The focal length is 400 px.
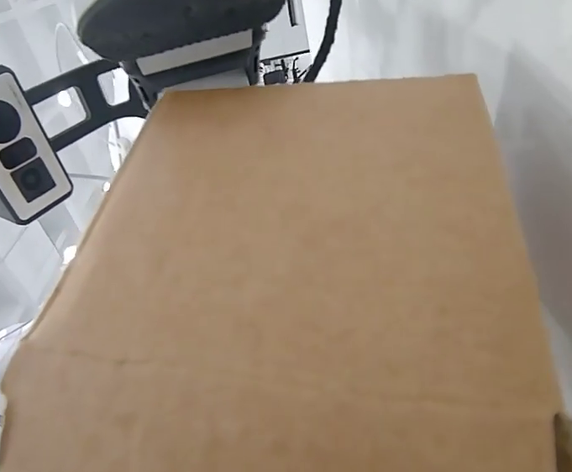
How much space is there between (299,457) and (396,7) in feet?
0.620

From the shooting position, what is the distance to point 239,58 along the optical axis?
146 millimetres

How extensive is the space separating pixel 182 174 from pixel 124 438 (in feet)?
0.166

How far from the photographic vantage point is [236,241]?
0.232 feet

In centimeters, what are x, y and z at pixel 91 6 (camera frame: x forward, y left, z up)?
(9.4, 4.8, 5.7)

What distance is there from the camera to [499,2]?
9.9 centimetres

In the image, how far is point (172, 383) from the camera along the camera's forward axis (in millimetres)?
56

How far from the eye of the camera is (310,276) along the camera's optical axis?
6.5 centimetres

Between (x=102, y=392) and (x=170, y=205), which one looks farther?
(x=170, y=205)

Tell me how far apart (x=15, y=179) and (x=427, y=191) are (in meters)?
0.178

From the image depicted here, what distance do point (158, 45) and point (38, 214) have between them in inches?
4.45

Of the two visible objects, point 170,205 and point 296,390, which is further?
point 170,205

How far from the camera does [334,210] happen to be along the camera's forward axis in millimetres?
73

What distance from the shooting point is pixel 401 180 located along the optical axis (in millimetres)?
76

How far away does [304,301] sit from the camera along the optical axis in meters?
0.062

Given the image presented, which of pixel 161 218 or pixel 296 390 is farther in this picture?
pixel 161 218

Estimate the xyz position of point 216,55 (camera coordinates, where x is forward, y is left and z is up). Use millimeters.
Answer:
(139, 25, 63)

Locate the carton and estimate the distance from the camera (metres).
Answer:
(280,363), 0.056 metres
